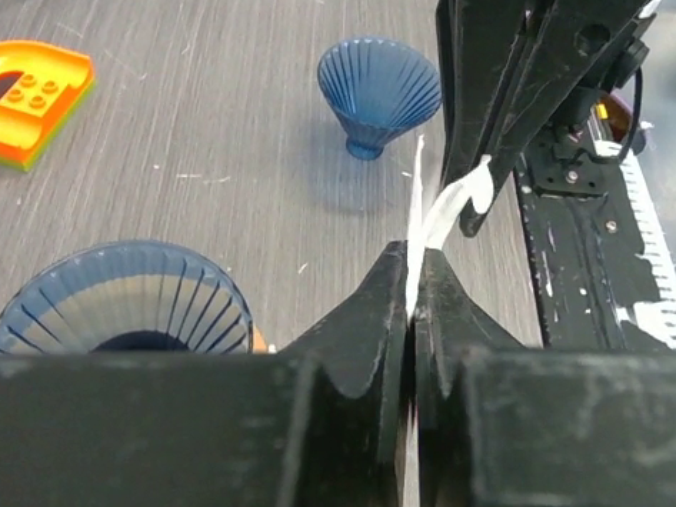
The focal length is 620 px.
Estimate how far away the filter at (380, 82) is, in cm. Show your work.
Physical size ≈ 8.1 cm
Opposite edges: (360, 38), (402, 132)
Apparent size = √((402 − 360)² + (132 − 38)²) = 103 px
Distance from the camera = focal length × physical size / apparent size = 620 × 8.1 / 103 = 48.8 cm
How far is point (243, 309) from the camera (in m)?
0.259
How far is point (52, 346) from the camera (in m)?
0.258
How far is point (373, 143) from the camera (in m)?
0.478
